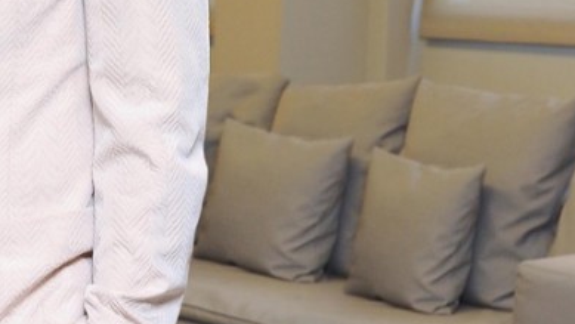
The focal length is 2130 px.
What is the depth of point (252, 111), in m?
5.645
